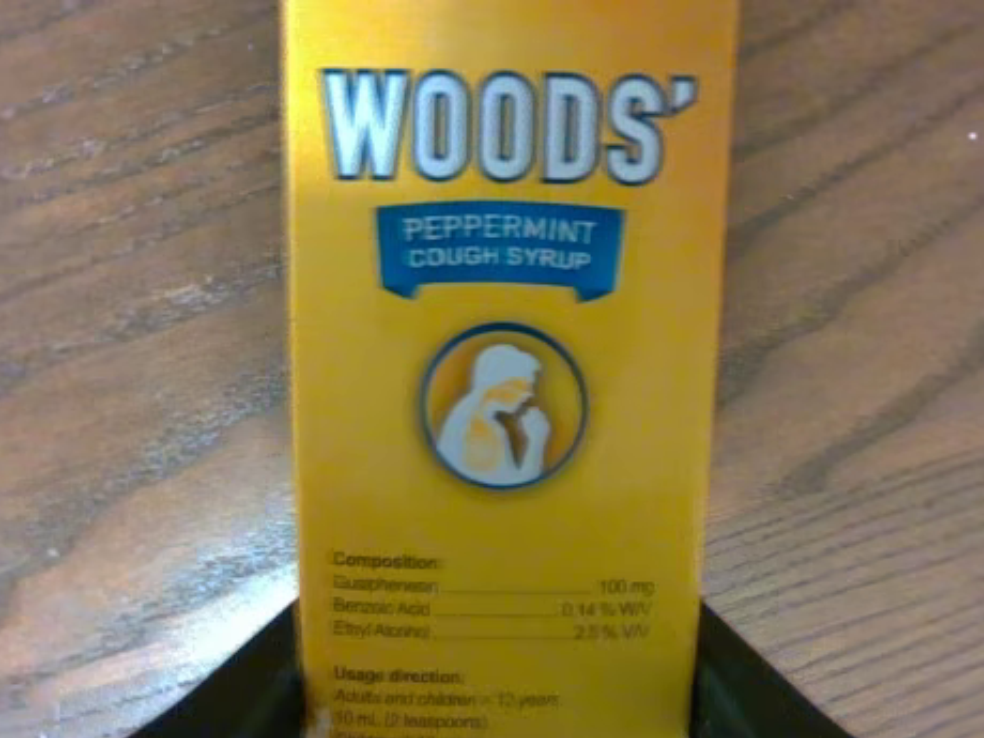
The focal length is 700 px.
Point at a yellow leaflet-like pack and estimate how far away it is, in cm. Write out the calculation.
Position in the image: (508, 127)
Edges: (294, 385), (713, 385)
Span in pixels = 713 - 294 = 419 px
True span ≈ 4.1 cm
Distance from the camera = focal length * true span / span in pixels = 700 * 4.1 / 419 = 6.8 cm
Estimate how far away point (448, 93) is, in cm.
6.3
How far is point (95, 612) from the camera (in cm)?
12.5
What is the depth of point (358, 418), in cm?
6.7
